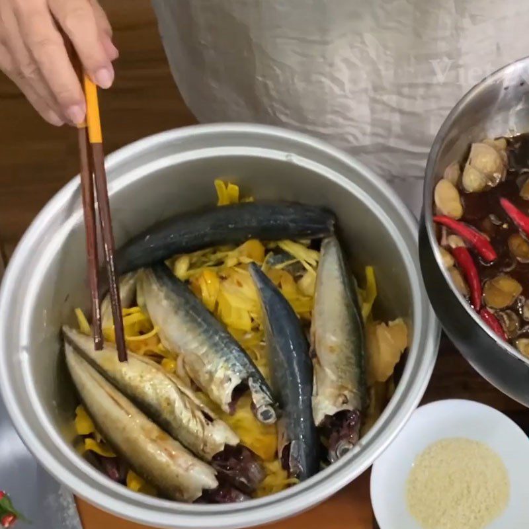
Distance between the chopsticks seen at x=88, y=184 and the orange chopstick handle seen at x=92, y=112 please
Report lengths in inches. 2 inches
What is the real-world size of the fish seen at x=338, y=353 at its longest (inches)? 5 inches
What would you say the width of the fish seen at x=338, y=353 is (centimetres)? 3 centimetres
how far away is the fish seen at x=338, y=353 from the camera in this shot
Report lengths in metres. 0.68 metres
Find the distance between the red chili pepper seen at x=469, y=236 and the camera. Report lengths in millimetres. 608 millimetres
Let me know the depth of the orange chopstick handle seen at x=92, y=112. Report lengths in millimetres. 627 millimetres
